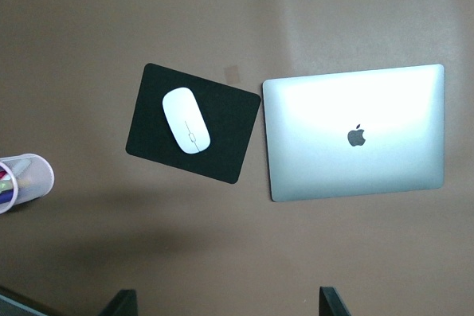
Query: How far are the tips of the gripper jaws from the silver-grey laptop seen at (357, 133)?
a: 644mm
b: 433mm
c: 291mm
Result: b
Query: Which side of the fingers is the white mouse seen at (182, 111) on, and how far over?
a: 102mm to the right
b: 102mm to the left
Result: b
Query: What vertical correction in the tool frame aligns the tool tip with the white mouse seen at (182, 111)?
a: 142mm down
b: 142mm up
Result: b
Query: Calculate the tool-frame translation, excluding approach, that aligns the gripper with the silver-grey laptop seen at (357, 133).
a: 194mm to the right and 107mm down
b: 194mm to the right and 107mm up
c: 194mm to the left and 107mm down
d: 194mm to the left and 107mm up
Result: b
